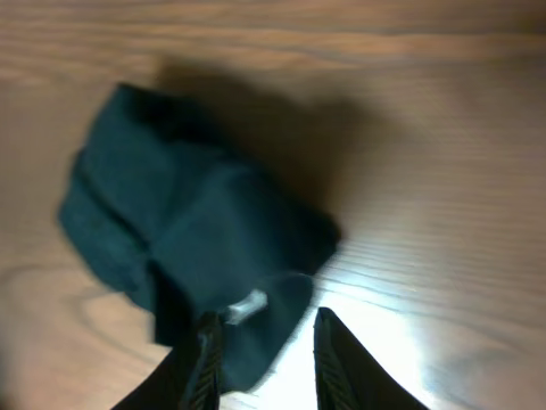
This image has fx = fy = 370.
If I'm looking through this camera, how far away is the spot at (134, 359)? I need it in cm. 34.5 cm or so.
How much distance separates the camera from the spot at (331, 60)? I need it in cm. It's 25.7 cm away.
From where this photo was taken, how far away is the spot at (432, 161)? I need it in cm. It's roughly 24.0 cm from the lens.
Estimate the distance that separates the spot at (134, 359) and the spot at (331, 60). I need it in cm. Around 31.2 cm.
